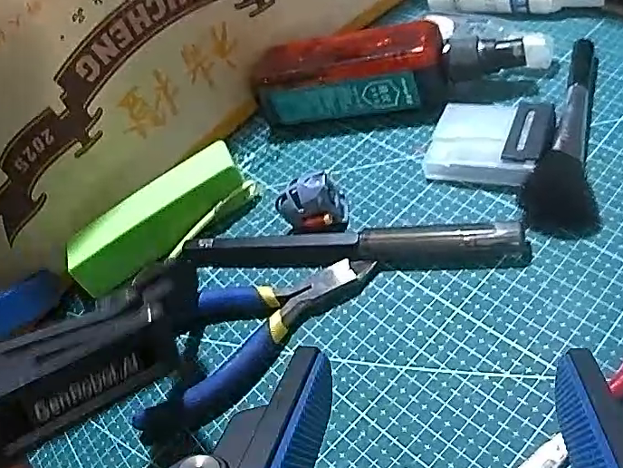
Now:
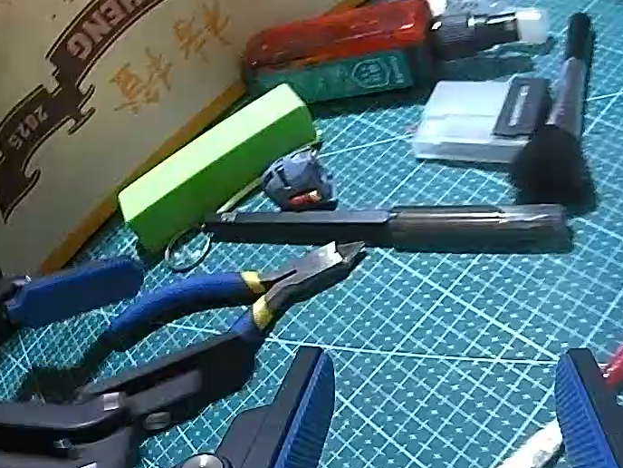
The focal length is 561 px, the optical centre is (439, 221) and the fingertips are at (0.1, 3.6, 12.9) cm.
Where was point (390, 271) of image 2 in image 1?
[402, 289]
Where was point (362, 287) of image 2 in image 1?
[375, 304]
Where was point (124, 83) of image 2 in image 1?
[131, 107]
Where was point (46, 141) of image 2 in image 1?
[52, 165]
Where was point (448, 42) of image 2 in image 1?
[456, 65]
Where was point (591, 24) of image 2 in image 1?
[594, 50]
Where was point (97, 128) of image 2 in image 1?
[105, 151]
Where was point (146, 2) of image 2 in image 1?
[155, 24]
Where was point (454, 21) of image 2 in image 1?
[463, 44]
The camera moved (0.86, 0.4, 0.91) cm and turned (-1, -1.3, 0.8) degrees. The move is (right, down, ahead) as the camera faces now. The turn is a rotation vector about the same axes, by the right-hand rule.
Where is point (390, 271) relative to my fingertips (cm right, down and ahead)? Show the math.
In image 1: (402, 289)
Lens distortion: small
Without the rotation = (402, 289) rotated by (1, 1.3, -0.8) degrees = (416, 279)
Disparity in x = 416 − 390 = 26 px
Pixels from centre = 416 − 439 = -23 px
Depth = (focal length × move right − pixels from centre × move ahead) ÷ disparity = (561 × 0.86 − (-23) × 0.91) ÷ 26 = (482.46 − (-20.93)) ÷ 26 = 503.39 ÷ 26 = 19.4 cm
Right of the camera = (x − centre x) × depth ÷ focal length = (390 − 439) × 19.4 ÷ 561 = -1.7 cm
Down from the camera = (y − centre y) × depth ÷ focal length = (271 − 221) × 19.4 ÷ 561 = 1.7 cm
From the fingertips = (right, down, depth) − fingertips = (-1.7, 1.7, 19.4) − (0.1, 3.6, 12.9) = (-1.8, -1.9, 6.5) cm
Between the fingers? no
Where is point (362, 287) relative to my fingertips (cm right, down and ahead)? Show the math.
In image 1: (375, 304)
Lens distortion: small
Without the rotation = (375, 304) rotated by (1, 1.3, -0.8) degrees = (389, 295)
Disparity in x = 389 − 362 = 27 px
Pixels from centre = 389 − 439 = -50 px
Depth = (focal length × move right − pixels from centre × move ahead) ÷ disparity = (561 × 0.86 − (-50) × 0.91) ÷ 27 = (482.46 − (-45.5)) ÷ 27 = 527.96 ÷ 27 = 19.6 cm
Right of the camera = (x − centre x) × depth ÷ focal length = (362 − 439) × 19.6 ÷ 561 = -2.7 cm
Down from the camera = (y − centre y) × depth ÷ focal length = (287 − 221) × 19.6 ÷ 561 = 2.3 cm
From the fingertips = (right, down, depth) − fingertips = (-2.7, 2.3, 19.6) − (0.1, 3.6, 12.9) = (-2.8, -1.3, 6.7) cm
Between the fingers? no
